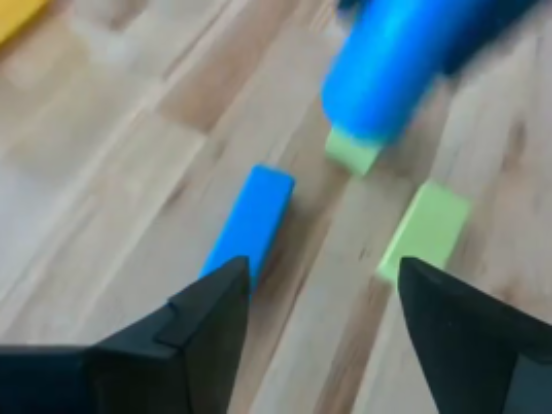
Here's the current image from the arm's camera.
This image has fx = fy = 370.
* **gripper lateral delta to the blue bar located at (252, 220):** left by 3.3 cm
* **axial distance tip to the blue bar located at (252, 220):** 8.2 cm
